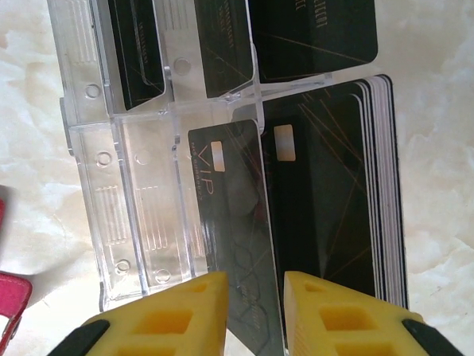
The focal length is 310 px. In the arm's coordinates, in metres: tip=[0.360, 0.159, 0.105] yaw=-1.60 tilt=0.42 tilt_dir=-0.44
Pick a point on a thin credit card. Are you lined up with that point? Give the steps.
Thin credit card: pixel (313, 21)
Spot straight below the gripper: (252, 275)
Offset right in the picture ≈ 0.016 m
Offset up in the picture ≈ 0.076 m
Picture right, in the arm's axes = (cos(yaw), sin(yaw)) = (cos(-1.60), sin(-1.60)) = (-0.029, -1.000)
Picture up, in the arm's axes = (-sin(yaw), cos(yaw)) = (1.000, -0.029)
Move = offset right * picture right + offset up * picture up = 0.016 * (-0.029, -1.000) + 0.076 * (1.000, -0.029) = (0.076, -0.018) m
Target = tip + move = (0.360, 0.159) + (0.076, -0.018) = (0.436, 0.141) m
Distance to move = sqrt(0.076^2 + (-0.018)^2) = 0.078 m
Lined up (within 0.02 m)? 0.078 >= 0.02, so no
